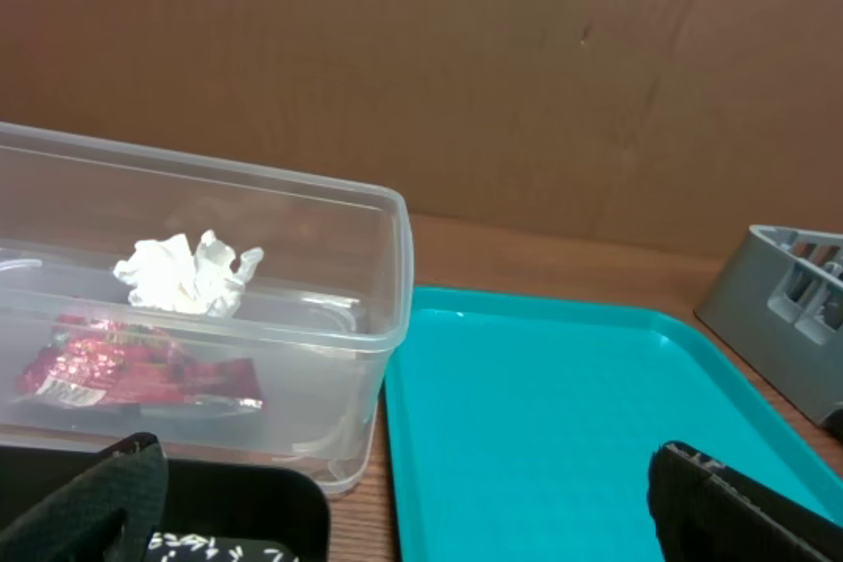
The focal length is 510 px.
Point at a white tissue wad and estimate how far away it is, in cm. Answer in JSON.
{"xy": [188, 283], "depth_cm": 32.6}
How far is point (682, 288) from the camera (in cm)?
58.2
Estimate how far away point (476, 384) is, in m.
0.367
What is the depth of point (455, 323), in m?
0.429
